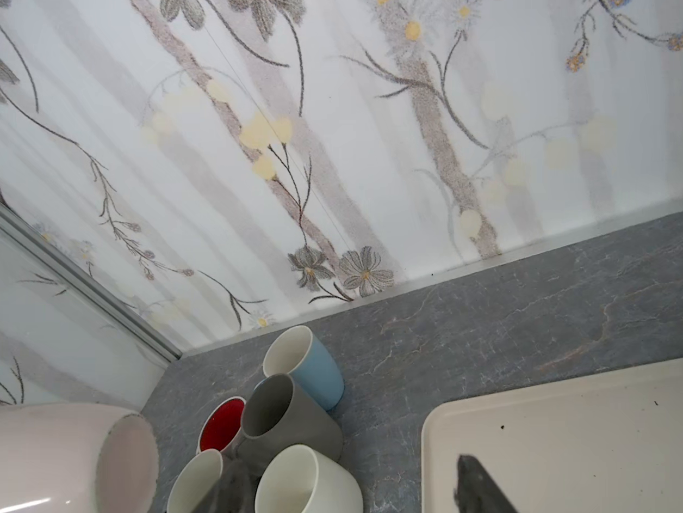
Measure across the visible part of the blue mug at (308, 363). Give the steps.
Real size: about 11.7 cm
Opposite edges: (273, 343), (344, 384)
Size in the image = sqrt((344 - 273)^2 + (384 - 343)^2) = 82 px
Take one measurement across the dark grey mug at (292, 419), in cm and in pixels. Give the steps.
Real size: about 10.3 cm
Opposite edges: (241, 430), (326, 413)
Size in the image = sqrt((326 - 241)^2 + (430 - 413)^2) = 87 px
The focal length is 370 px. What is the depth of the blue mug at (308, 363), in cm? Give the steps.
Depth = focal length * real size / size in the image = 370 * 11.7 / 82 = 52.8 cm
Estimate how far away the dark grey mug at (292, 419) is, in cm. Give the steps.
Depth = focal length * real size / size in the image = 370 * 10.3 / 87 = 43.8 cm
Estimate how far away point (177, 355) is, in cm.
96.1
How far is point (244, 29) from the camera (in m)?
0.474
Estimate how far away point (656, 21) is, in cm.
39.0
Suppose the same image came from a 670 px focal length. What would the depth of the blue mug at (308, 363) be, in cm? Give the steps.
Depth = focal length * real size / size in the image = 670 * 11.7 / 82 = 95.6 cm
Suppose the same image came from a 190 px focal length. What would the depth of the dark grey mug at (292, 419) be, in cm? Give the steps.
Depth = focal length * real size / size in the image = 190 * 10.3 / 87 = 22.5 cm
